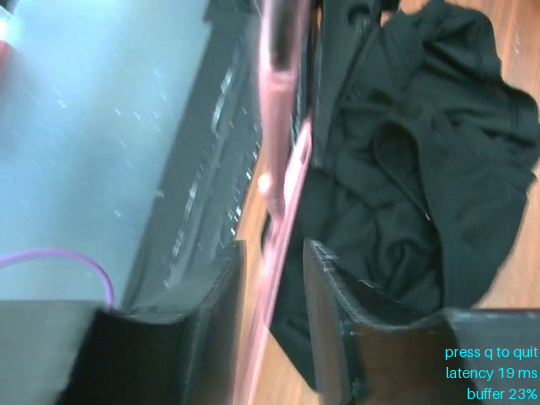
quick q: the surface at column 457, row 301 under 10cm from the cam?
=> Nope.
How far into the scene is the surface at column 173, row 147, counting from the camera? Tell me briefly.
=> The camera is 40.4cm from the surface at column 173, row 147.
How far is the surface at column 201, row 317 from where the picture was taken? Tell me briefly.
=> Its depth is about 6.6cm.
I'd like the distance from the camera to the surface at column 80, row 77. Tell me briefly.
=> Roughly 47.0cm from the viewpoint.
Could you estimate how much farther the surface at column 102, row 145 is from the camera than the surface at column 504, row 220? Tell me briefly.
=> About 16.6cm.
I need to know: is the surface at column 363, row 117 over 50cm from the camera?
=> Nope.
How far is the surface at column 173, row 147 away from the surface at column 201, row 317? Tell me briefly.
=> Straight line: 36.9cm.
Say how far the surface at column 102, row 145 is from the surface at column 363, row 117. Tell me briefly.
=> I get 33.5cm.
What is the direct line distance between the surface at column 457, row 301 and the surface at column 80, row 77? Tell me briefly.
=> Roughly 53.9cm.
